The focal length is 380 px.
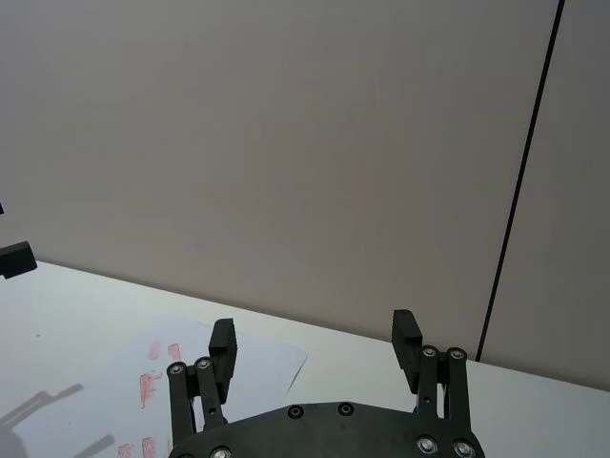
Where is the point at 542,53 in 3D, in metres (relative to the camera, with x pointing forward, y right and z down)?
(0.357, 0.227, -0.169)

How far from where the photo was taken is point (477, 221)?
41.9 cm

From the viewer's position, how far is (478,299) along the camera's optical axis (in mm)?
440

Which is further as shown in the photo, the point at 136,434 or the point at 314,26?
the point at 314,26

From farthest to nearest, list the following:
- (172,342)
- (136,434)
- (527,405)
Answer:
(172,342), (527,405), (136,434)

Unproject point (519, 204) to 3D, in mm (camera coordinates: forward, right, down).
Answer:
(401, 230, -26)

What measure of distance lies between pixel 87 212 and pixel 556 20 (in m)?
0.645

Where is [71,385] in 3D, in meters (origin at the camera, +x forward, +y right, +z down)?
(0.384, -0.244, 0.161)

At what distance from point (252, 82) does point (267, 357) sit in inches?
12.82

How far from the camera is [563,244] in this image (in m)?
0.399

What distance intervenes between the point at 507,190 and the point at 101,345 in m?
0.491

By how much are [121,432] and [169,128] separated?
36.0 centimetres

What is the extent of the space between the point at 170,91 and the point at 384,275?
1.193ft

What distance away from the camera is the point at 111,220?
574 millimetres

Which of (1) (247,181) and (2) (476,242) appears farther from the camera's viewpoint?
(1) (247,181)

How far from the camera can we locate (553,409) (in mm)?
379

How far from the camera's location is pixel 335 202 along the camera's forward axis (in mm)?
461

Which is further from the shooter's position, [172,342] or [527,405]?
[172,342]

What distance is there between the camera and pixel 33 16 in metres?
0.500

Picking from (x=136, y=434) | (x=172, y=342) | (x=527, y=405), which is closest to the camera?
(x=136, y=434)

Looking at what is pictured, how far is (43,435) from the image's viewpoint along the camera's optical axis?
33.6cm

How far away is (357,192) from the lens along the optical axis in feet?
1.475

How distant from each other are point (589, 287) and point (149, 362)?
0.489 m
